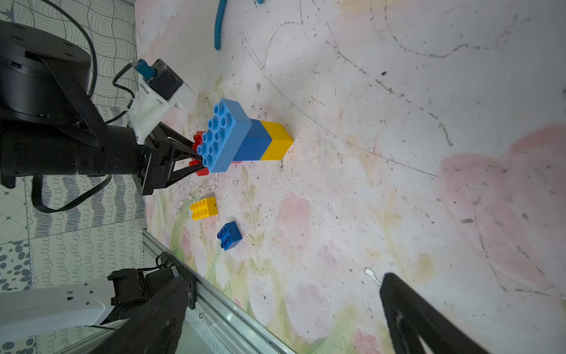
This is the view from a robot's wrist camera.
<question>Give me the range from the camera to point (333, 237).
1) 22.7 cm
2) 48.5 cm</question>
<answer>1</answer>
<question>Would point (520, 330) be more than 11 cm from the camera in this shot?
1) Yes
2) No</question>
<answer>1</answer>
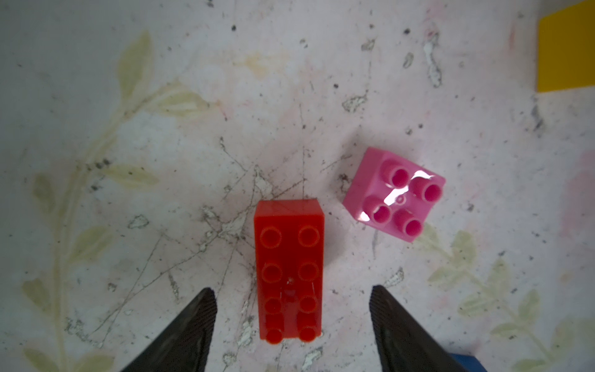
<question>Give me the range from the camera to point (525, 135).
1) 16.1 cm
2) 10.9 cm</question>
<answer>2</answer>
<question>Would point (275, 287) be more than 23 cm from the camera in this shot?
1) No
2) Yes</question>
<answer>1</answer>
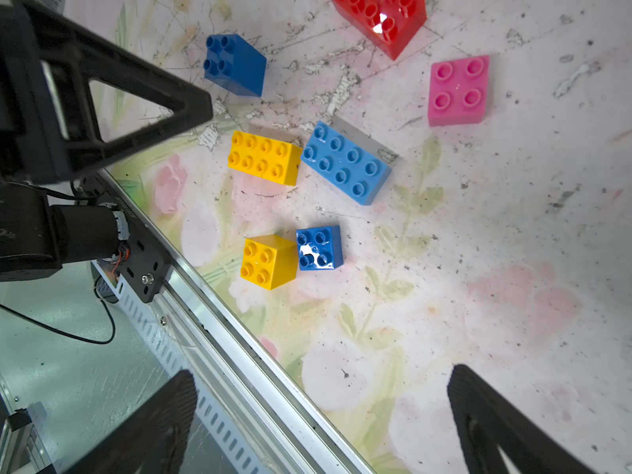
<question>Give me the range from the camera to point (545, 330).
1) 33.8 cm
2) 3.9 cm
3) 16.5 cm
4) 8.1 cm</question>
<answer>3</answer>
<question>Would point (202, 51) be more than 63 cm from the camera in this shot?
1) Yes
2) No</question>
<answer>2</answer>
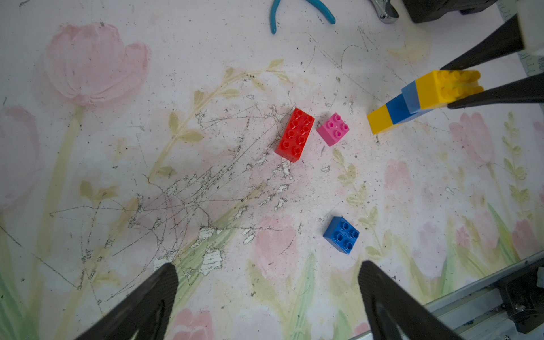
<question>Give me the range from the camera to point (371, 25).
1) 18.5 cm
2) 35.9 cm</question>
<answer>2</answer>
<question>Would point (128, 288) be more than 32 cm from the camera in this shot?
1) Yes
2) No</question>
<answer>2</answer>
